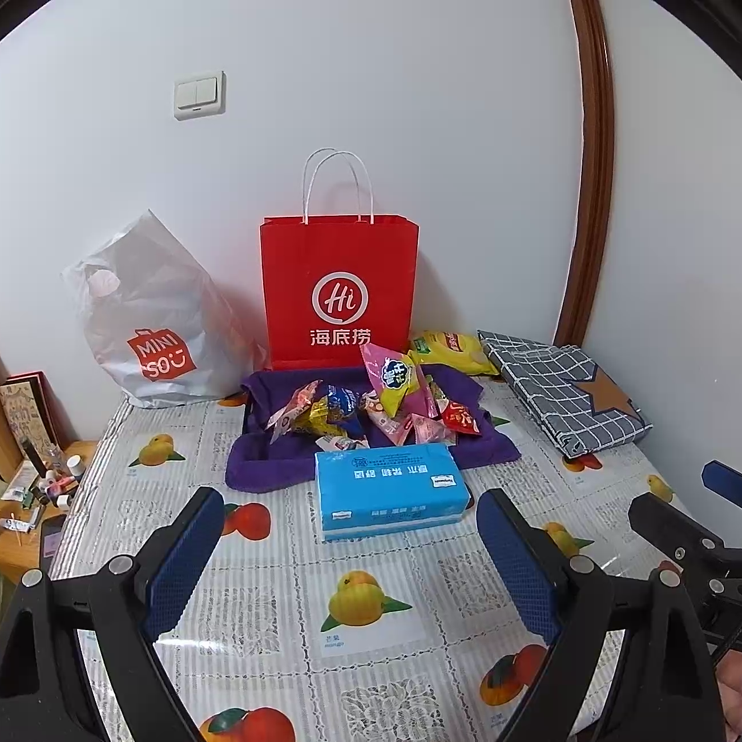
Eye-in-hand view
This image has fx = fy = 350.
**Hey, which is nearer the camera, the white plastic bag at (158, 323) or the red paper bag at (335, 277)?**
The white plastic bag.

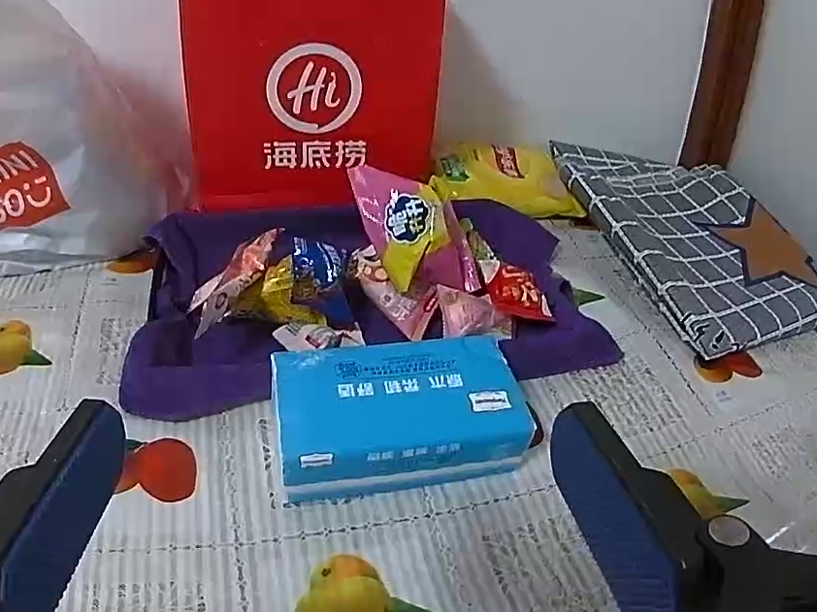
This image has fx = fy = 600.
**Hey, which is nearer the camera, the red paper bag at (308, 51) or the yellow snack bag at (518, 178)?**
The red paper bag.

